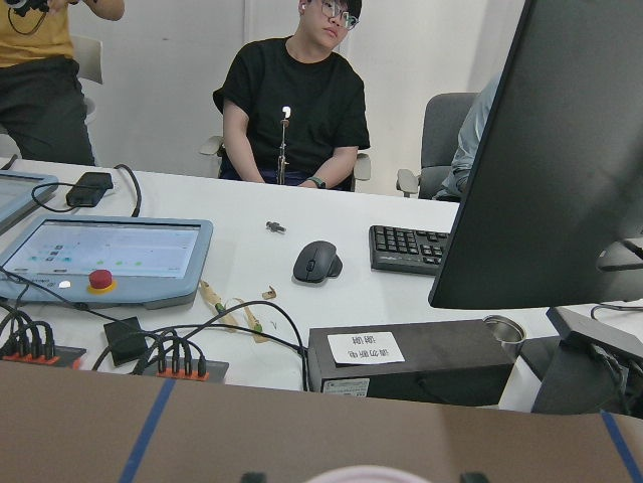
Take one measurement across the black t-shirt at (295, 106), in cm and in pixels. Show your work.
Physical size: about 39.5 cm
Edge pixels: (264, 41), (322, 163)
Apparent size = sqrt((322 - 264)^2 + (163 - 41)^2) = 135 px
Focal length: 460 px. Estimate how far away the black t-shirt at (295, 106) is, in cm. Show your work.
Distance from the camera = focal length * physical size / apparent size = 460 * 39.5 / 135 = 134.6 cm
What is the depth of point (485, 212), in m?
0.431
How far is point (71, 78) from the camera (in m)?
1.410
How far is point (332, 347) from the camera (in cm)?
52.8
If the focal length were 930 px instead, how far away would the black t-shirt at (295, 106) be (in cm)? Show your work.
Distance from the camera = focal length * physical size / apparent size = 930 * 39.5 / 135 = 272.1 cm
